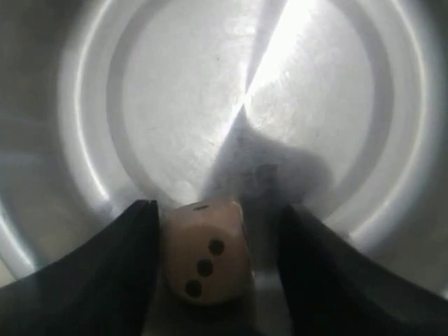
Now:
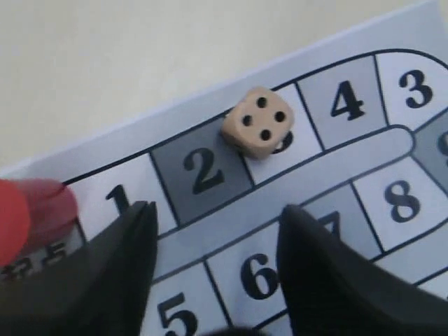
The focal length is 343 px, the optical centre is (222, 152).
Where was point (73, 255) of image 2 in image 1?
on the gripper
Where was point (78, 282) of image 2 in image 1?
on the gripper
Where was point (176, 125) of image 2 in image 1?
out of view
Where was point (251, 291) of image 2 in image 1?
out of view
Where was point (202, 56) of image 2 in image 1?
out of view
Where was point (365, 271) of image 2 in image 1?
on the gripper
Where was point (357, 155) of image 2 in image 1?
out of view
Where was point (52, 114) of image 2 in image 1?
out of view
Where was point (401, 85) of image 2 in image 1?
out of view
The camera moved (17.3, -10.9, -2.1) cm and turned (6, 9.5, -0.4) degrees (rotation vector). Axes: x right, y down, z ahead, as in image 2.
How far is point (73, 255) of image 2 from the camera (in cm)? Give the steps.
Same point in image 1: it moves with the camera, so can't triangulate
Estimated depth ~ 7.9 cm
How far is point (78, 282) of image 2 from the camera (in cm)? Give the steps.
Same point in image 1: it moves with the camera, so can't triangulate
Estimated depth ~ 6.6 cm
